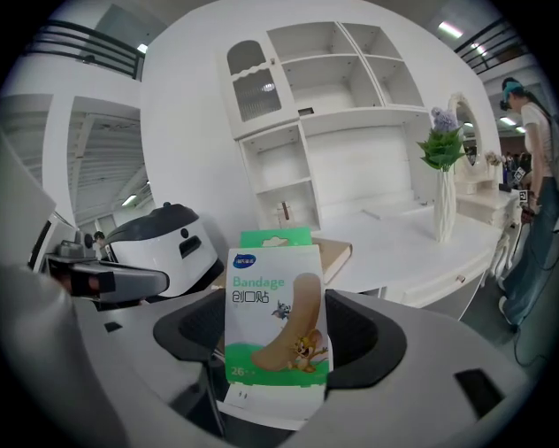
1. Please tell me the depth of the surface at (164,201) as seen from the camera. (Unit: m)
0.977 m
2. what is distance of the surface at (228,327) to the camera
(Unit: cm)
7.5 cm
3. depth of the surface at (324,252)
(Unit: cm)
35.7 cm
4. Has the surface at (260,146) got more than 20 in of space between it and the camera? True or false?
True
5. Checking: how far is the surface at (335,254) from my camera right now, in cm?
33.1 cm
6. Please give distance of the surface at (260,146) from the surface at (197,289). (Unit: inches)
32.1 in
